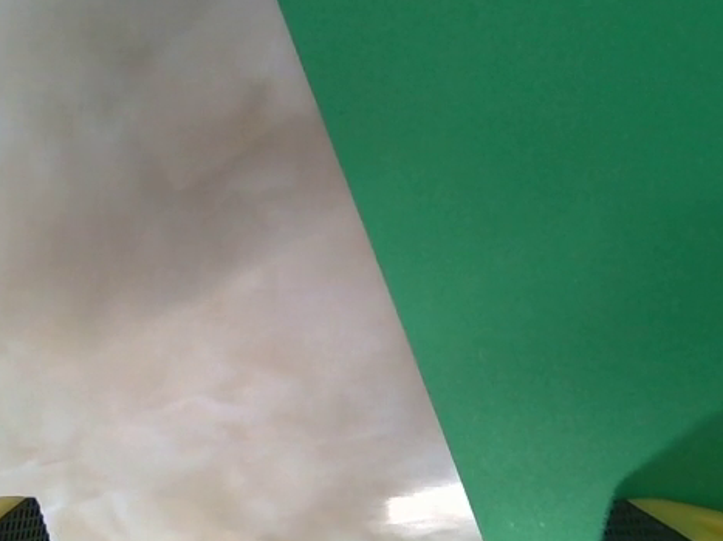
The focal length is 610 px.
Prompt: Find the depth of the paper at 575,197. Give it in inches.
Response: I'd estimate 3.2 in.

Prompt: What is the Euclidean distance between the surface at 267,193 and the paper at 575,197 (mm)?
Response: approx 45 mm

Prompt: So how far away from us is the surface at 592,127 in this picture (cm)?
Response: About 7.7 cm from the camera.

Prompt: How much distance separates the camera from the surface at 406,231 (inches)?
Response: Somewhere near 3.5 in.

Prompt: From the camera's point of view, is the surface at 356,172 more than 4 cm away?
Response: yes

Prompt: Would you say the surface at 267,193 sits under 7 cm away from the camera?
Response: no

